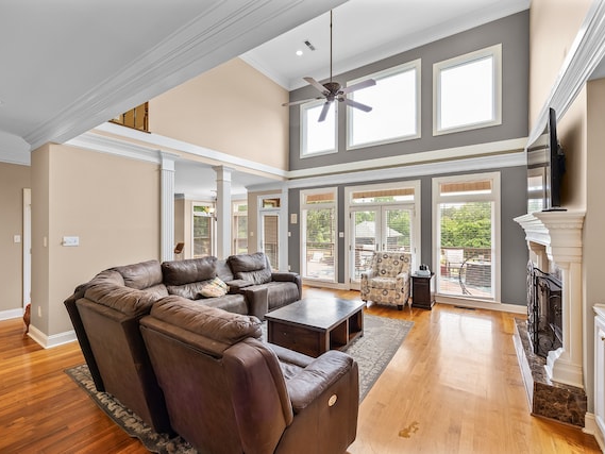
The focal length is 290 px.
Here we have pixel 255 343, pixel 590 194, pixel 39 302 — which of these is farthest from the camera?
pixel 39 302

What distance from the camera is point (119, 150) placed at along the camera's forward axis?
391 cm

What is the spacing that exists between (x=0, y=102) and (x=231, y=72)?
3913 mm

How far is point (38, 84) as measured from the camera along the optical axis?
2.21 metres

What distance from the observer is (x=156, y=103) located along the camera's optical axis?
14.5 feet

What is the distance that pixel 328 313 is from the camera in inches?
129

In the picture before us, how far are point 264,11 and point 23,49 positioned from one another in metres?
1.70

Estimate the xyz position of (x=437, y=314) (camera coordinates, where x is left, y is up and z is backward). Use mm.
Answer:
(-2168, -1405, -4665)

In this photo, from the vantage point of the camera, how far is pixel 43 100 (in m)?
2.49

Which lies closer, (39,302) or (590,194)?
(590,194)

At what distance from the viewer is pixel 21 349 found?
3193mm

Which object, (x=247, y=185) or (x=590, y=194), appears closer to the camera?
(x=590, y=194)

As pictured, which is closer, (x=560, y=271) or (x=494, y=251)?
(x=560, y=271)

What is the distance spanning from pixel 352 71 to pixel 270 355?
22.2ft

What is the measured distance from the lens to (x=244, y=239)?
10861mm

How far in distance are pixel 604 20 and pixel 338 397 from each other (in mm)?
2517

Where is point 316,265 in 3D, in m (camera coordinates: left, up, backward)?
(-0.33, -0.93, -6.94)

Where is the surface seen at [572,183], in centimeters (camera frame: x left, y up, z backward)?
(-223, 36, -242)

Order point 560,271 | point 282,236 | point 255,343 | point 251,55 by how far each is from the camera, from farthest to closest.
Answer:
point 282,236
point 251,55
point 560,271
point 255,343

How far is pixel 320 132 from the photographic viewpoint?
7.02 m

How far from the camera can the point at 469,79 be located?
529 centimetres

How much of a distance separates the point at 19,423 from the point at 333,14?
6453mm

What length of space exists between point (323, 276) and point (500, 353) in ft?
13.0
